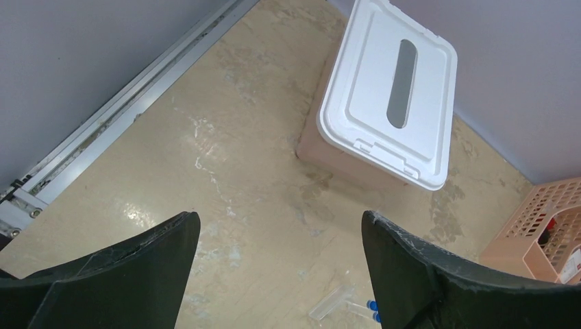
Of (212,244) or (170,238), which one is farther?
(212,244)

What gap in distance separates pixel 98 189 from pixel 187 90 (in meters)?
0.195

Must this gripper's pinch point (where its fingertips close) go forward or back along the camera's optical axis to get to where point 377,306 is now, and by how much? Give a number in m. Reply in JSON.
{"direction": "back", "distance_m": 0.028}

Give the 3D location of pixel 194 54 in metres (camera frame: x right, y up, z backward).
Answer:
(-0.169, 0.190, -0.494)

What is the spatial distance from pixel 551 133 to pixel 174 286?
2.722ft

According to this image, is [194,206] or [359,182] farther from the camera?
[359,182]

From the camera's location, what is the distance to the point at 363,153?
381 mm

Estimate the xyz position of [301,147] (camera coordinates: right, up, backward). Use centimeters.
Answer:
(1.0, 3.3, -48.4)

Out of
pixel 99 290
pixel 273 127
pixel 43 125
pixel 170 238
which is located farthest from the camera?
pixel 273 127

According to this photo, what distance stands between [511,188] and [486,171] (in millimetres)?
89

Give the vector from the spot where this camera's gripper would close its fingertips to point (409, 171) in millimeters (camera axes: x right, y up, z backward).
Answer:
(163, 20, -251)

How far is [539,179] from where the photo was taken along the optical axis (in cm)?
75.1

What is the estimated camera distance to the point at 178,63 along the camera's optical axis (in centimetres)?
48.1

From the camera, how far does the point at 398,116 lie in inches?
16.42

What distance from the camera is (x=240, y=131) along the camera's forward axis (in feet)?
1.592

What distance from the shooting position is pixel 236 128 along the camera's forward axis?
48.4 cm

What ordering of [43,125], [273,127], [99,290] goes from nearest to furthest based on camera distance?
[99,290] → [43,125] → [273,127]

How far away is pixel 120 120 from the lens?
0.426m

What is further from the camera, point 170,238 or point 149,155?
point 149,155

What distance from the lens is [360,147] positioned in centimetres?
37.8

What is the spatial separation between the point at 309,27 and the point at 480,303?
63.5 cm

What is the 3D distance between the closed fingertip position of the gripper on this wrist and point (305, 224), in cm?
34.5

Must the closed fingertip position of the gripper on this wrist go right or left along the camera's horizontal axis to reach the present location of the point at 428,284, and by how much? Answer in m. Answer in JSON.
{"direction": "right", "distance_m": 0.042}

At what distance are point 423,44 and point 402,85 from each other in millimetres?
103

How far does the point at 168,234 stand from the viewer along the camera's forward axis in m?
0.110

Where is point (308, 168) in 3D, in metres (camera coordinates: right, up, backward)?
(0.024, -0.002, -0.515)

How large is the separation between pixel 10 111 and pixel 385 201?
21.66 inches
